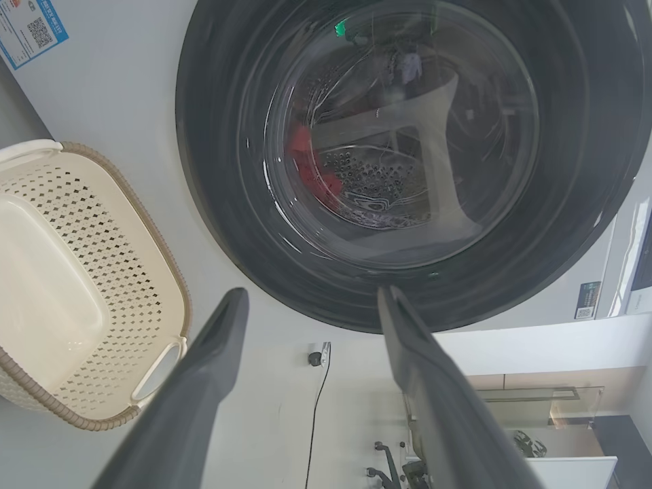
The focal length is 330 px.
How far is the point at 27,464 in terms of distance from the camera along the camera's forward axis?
0.358 metres

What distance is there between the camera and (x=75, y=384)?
13.76 inches

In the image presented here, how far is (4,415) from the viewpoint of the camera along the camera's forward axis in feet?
1.133

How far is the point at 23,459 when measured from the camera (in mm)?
355
